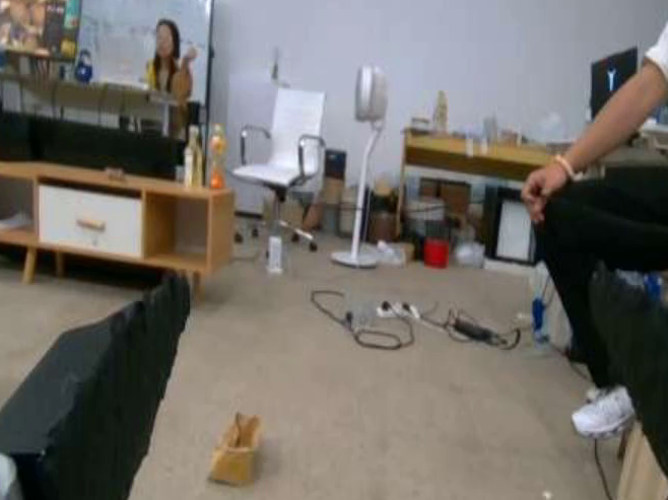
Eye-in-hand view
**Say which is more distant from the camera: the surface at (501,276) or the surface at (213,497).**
The surface at (501,276).

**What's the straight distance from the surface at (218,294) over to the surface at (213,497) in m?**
1.37 m.

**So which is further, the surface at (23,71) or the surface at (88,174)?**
The surface at (23,71).

